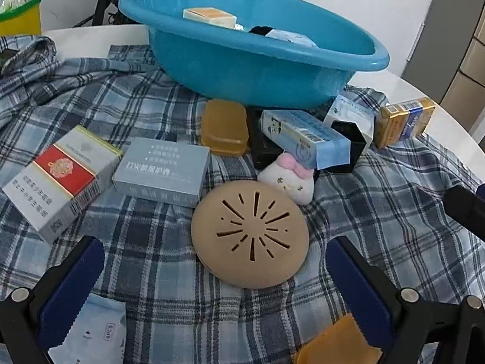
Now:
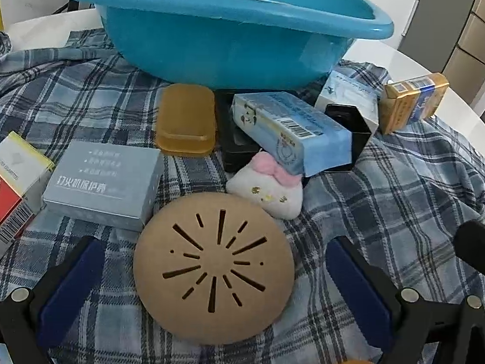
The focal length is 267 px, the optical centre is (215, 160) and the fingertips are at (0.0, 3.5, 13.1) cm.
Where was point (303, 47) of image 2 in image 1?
[315, 77]
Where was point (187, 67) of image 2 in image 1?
[223, 86]
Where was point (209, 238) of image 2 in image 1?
[248, 211]
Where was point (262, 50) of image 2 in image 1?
[285, 77]
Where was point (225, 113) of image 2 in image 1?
[255, 124]
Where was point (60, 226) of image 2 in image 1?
[123, 203]
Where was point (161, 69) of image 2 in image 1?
[200, 86]
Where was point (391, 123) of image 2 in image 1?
[385, 139]
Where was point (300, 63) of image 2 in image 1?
[313, 89]
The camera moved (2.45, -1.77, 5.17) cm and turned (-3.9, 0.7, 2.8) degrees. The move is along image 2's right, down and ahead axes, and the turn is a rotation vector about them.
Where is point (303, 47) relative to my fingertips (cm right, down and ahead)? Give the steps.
Match in image 1: (315, 77)
Lens distortion: too large to triangulate
Depth by eye ≈ 16.9 cm
Right of the camera ≈ 6.2 cm
Down from the camera ≈ -7.9 cm
From the fingertips = (right, down, depth) - fingertips = (6.2, -7.9, 16.9) - (0.0, 3.5, 13.1) = (6.2, -11.4, 3.8) cm
If I closed now, would that point be between the fingertips? no
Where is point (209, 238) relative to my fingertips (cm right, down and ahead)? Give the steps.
Match in image 1: (248, 211)
Lens distortion: small
Without the rotation = (248, 211) rotated by (3.9, -0.7, -2.8) degrees = (246, 191)
Shift in y = 191 - 238 = -47 px
Pixels from centre = 191 - 160 = 31 px
Depth = (focal length · move down - pixels from centre · move ahead) / shift = (267 · (-1.77) - 31 · 5.17) / (-47) = (-472.59 - 160.27) / (-47) = -632.86 / (-47) = 13.5 cm
Right of the camera ≈ -0.3 cm
Down from the camera ≈ 4.1 cm
From the fingertips = (right, down, depth) - fingertips = (-0.3, 4.1, 13.5) - (0.0, 3.5, 13.1) = (-0.3, 0.6, 0.4) cm
If I closed now, would that point be between the fingertips? yes
